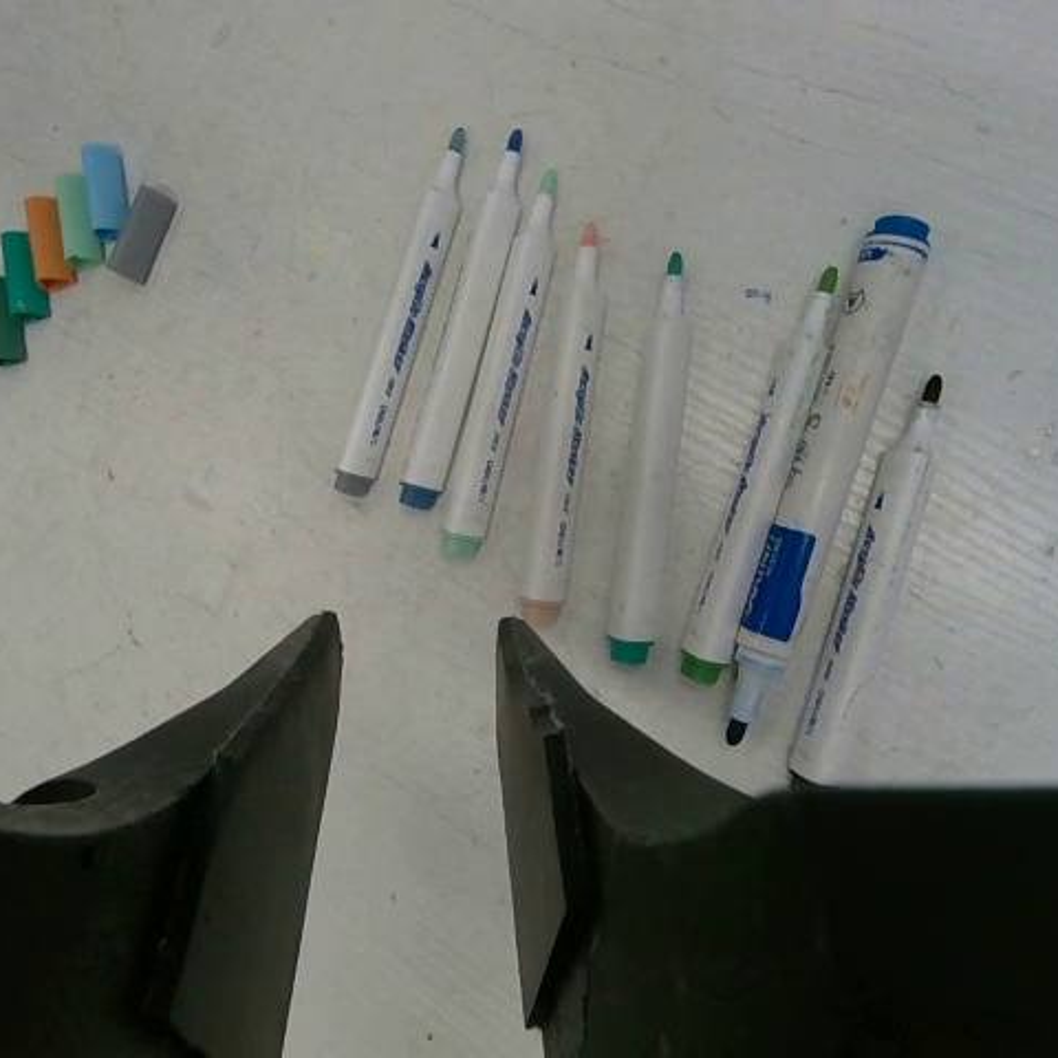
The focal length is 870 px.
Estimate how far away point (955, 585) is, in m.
0.217
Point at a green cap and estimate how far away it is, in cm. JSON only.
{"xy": [699, 671], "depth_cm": 23.1}
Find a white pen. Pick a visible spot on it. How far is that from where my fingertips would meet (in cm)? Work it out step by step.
Where the fingertips would meet: at (415, 638), depth ≈ 14.9 cm
White pen: at (435, 230), depth ≈ 25.1 cm
Forward = object depth − fingertip depth = 25.1 − 14.9 = 10.2 cm
Right of the fingertips ≈ 0.1 cm
Down from the fingertips ≈ -10.7 cm
Distance = √(forward² + right² + down²) = √(10.2² + 0.1² + (-10.7)²) = 14.8 cm
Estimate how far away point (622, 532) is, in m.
0.238
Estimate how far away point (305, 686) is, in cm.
11.7
